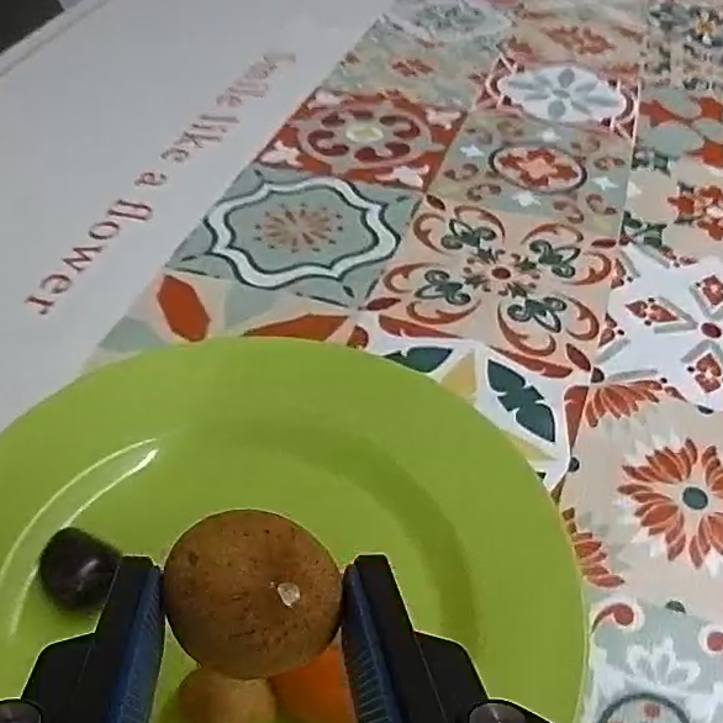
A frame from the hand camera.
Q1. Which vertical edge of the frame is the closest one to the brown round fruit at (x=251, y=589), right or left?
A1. left

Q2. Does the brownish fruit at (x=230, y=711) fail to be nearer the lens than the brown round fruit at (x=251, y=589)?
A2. yes

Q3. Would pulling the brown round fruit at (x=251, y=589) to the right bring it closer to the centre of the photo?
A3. yes

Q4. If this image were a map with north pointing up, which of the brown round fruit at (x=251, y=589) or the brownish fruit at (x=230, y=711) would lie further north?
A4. the brown round fruit

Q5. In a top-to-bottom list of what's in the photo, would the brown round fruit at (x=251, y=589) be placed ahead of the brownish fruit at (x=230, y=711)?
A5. yes

